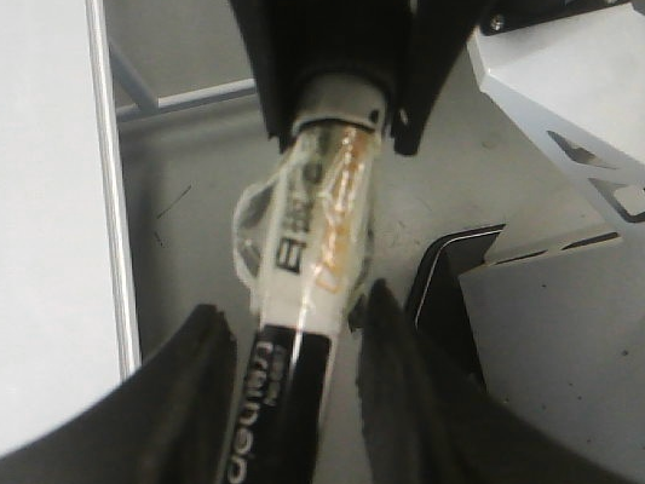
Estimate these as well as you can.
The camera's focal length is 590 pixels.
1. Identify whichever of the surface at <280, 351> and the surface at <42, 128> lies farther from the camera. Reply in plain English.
the surface at <42, 128>
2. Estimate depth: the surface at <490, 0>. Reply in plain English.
I'd estimate 97mm.
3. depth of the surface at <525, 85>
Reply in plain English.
Estimated at 383mm.
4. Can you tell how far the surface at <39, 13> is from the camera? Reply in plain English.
It's about 447mm away.
